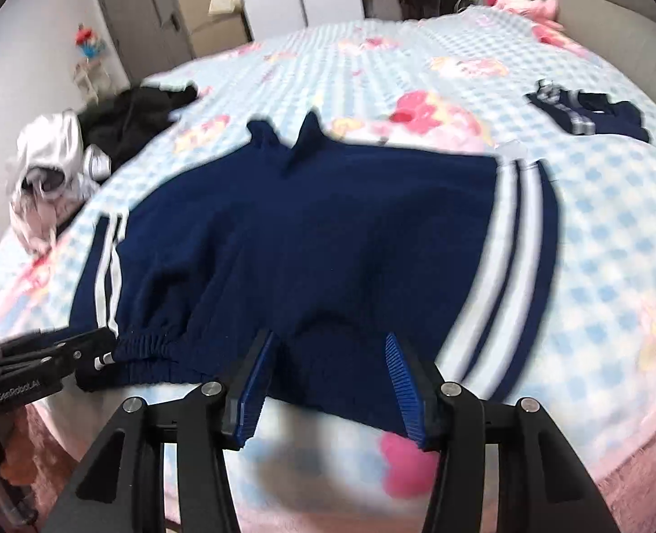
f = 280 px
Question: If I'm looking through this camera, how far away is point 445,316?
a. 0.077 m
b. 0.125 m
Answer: b

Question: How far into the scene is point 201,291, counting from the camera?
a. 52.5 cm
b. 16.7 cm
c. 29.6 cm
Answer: b

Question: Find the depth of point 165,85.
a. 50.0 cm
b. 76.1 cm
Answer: b

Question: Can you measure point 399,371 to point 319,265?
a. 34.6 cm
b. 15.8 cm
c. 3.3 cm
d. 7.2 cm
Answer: d

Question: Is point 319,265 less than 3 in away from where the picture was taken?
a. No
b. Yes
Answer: a

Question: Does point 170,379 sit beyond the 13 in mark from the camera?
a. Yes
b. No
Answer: b

